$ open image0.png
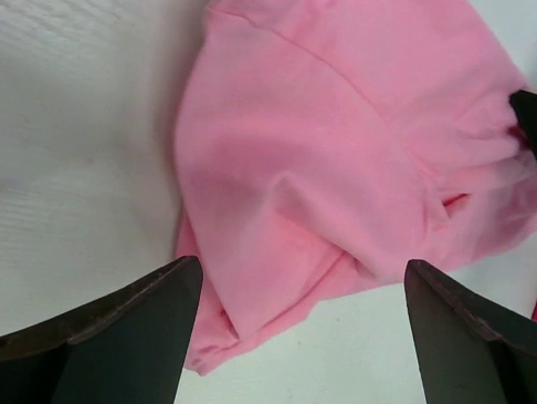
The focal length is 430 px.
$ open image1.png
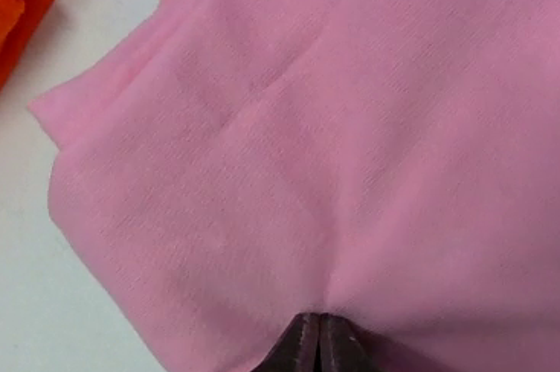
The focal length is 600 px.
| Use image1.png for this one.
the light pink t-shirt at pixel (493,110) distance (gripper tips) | 2.6 in |
